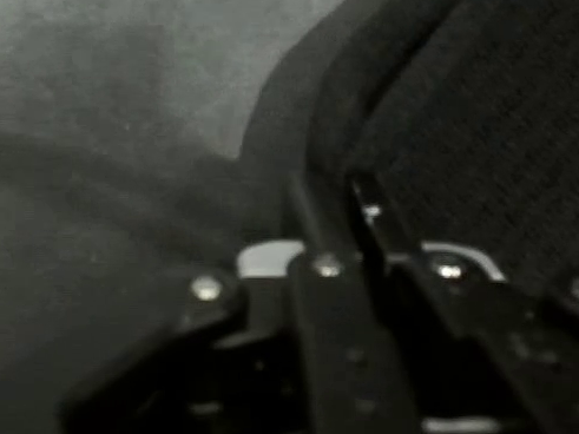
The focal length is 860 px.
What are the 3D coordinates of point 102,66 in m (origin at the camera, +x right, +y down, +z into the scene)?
(-0.043, -0.034, 0.193)

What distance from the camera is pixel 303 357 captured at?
10.2cm

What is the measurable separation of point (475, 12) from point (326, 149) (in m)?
0.043

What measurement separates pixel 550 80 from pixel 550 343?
0.307 ft

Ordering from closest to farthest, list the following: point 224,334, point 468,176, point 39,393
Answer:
point 39,393 < point 224,334 < point 468,176

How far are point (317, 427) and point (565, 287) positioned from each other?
5.6 centimetres

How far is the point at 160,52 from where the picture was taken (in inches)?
7.67

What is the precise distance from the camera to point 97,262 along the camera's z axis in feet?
0.637

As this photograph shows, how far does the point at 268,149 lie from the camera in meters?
0.199

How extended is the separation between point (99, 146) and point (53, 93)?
0.63 inches

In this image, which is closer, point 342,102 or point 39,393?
point 39,393

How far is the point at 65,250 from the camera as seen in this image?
0.633ft

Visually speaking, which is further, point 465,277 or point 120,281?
point 120,281

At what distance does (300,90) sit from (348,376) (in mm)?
112

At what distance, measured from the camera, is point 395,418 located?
0.303ft

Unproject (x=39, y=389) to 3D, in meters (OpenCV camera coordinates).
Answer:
(-0.028, 0.020, 0.098)

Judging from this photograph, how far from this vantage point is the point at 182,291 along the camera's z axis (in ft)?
0.390

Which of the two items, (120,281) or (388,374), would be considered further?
(120,281)

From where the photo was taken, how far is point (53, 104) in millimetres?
191

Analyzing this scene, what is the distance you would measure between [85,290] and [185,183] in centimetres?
3.3

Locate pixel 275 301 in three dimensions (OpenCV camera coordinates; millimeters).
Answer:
(-2, 12, 130)

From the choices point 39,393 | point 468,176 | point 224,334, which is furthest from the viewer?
point 468,176

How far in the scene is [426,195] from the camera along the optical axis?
18.5 cm
